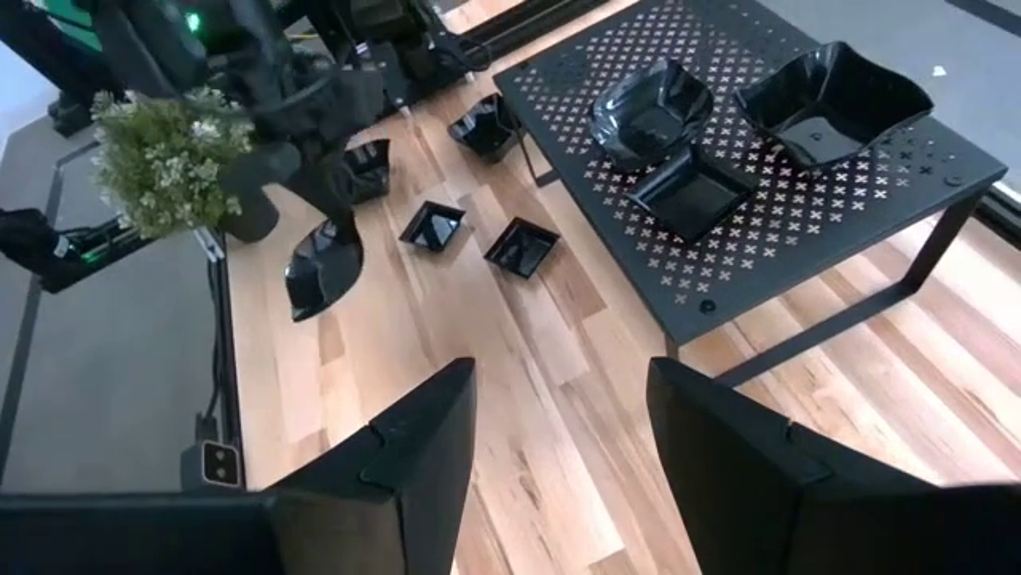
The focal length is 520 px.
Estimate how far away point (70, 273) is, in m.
0.76
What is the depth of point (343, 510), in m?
0.04
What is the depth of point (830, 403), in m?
0.41
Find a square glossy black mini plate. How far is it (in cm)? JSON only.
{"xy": [519, 249], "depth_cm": 56.0}
